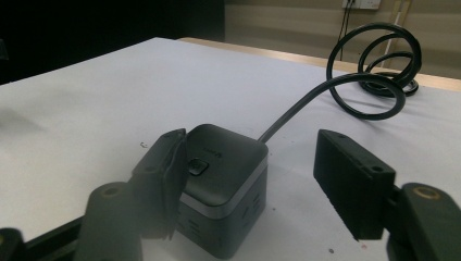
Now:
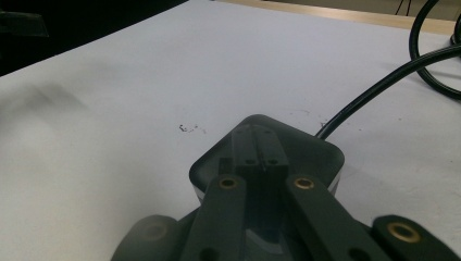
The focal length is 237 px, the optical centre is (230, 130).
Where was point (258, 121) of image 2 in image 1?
[204, 129]
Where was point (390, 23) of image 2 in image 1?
[320, 64]
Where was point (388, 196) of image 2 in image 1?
[311, 188]
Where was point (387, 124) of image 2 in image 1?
[314, 138]
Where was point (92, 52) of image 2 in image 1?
[52, 81]
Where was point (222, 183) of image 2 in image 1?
on the gripper
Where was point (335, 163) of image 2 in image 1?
[260, 155]
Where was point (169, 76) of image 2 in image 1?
[130, 103]
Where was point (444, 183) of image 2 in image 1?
hidden
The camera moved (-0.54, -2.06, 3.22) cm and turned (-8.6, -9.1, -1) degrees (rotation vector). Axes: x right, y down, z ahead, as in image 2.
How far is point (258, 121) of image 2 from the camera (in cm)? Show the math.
Match in image 1: (204, 129)
Lens distortion: small
Without the rotation = (204, 129) rotated by (8.6, 9.1, 1) degrees = (242, 93)
Disparity in y = 93 − 121 = -28 px
Pixels from centre = 93 − 130 = -37 px
Depth = (focal length × move down − pixels from centre × move ahead) ÷ disparity = (237 × (-2.06) − (-37) × 3.22) ÷ (-28) = (-488.22 − (-119.14)) ÷ (-28) = -369.08 ÷ (-28) = 13.2 cm
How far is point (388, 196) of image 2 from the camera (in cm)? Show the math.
Match in image 1: (311, 188)
Lens distortion: small
Without the rotation = (311, 188) rotated by (8.6, 9.1, 1) degrees = (352, 156)
Disparity in y = 156 − 196 = -40 px
Pixels from centre = 156 − 130 = 26 px
Depth = (focal length × move down − pixels from centre × move ahead) ÷ disparity = (237 × (-2.06) − 26 × 3.22) ÷ (-40) = (-488.22 − 83.72) ÷ (-40) = -571.94 ÷ (-40) = 14.3 cm
